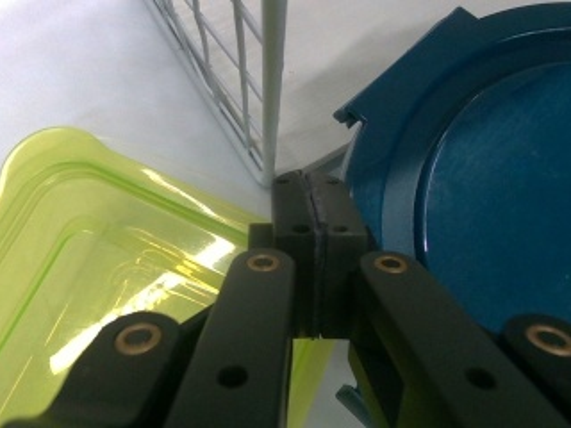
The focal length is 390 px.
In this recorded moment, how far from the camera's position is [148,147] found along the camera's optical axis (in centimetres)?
17.1

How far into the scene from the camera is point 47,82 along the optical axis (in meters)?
0.175

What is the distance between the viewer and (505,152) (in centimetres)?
12.1

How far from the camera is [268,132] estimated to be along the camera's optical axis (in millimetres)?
117

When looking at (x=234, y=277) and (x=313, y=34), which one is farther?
(x=313, y=34)

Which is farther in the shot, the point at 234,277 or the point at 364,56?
the point at 364,56

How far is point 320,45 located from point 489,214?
0.104 m

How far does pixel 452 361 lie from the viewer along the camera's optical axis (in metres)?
0.054

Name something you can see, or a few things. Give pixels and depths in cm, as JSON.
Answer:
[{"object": "yellow-green container", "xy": [52, 268], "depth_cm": 15.4}]

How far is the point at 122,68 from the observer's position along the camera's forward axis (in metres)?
0.180

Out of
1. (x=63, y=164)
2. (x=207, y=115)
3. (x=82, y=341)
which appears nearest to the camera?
(x=63, y=164)

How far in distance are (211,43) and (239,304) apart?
0.469 ft

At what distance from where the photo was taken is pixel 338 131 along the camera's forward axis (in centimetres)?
16.5

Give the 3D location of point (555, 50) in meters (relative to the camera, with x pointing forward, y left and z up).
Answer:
(0.125, -0.086, 0.052)

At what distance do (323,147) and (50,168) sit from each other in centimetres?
10.0

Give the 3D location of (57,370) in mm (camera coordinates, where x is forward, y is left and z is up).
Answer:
(146, 87, -60)

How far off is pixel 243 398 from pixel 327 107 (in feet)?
0.455

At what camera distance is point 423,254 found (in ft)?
0.379
